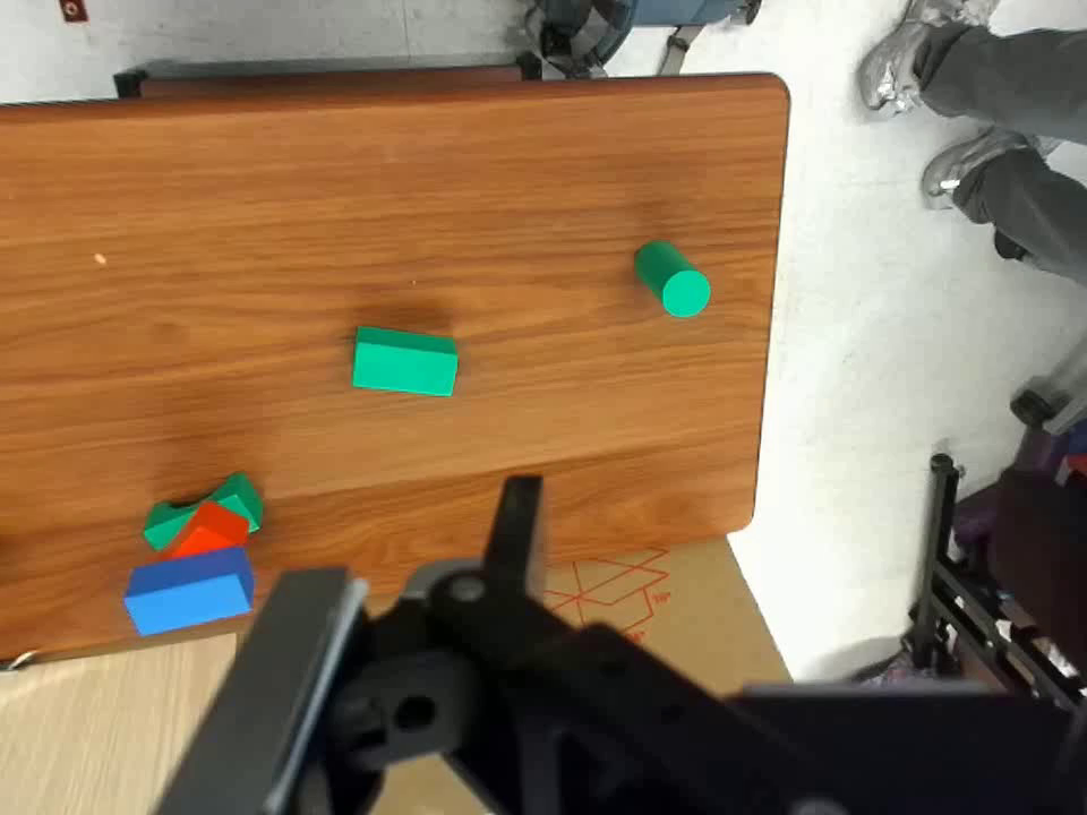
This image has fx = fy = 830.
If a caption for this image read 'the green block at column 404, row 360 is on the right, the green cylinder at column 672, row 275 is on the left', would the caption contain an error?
yes
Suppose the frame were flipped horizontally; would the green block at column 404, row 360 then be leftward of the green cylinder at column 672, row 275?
no
